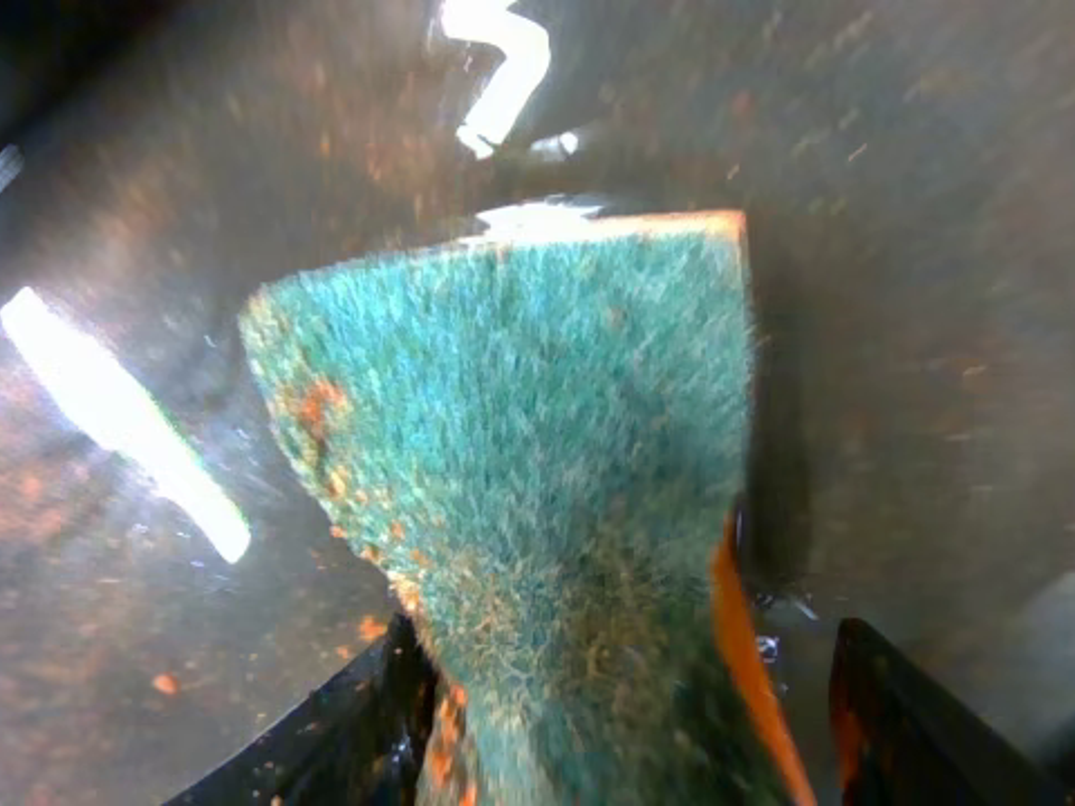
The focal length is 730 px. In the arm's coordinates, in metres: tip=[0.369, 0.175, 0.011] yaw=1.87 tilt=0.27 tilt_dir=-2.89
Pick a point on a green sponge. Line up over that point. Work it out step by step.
Green sponge: at (502, 379)
Going straight down, the gripper lands at: (628, 662)
Offset right in the picture ≈ -0.013 m
Offset up in the picture ≈ 0.040 m
Picture right, in the arm's axes = (cos(yaw), sin(yaw)) = (cos(1.87), sin(1.87)) = (-0.295, 0.956)
Picture up, in the arm's axes = (-sin(yaw), cos(yaw)) = (-0.956, -0.295)
Move = offset right * picture right + offset up * picture up = -0.013 * (-0.295, 0.956) + 0.040 * (-0.956, -0.295) = (-0.034, -0.024) m
Goal = tip + move = (0.369, 0.175) + (-0.034, -0.024) = (0.335, 0.151) m
Distance to move = sqrt((-0.034)^2 + (-0.024)^2) = 0.042 m
Lined up already (within 0.02 m)? 0.042 >= 0.02, so no
